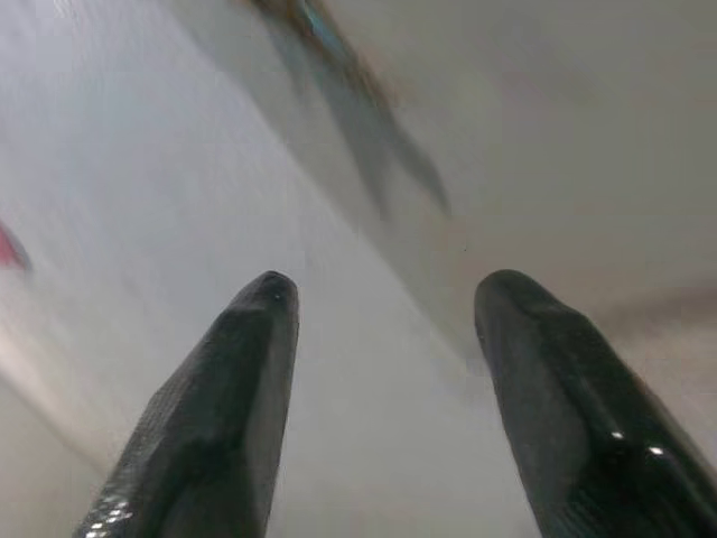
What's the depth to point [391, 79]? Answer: approximately 12.8 centimetres
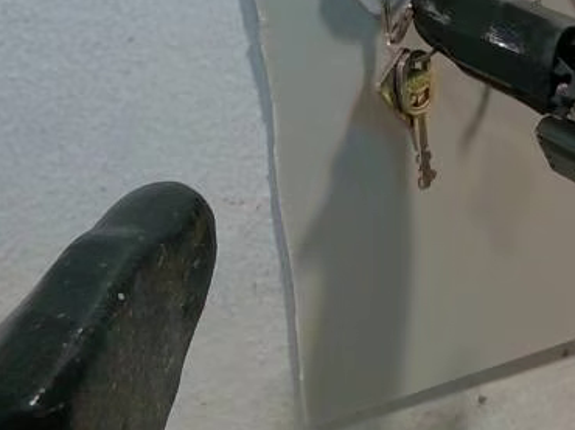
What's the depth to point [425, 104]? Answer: approximately 25.1 centimetres
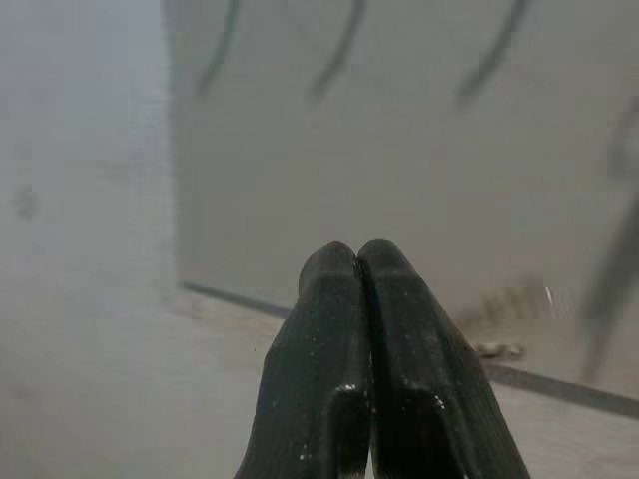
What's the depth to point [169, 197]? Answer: approximately 27.4 centimetres
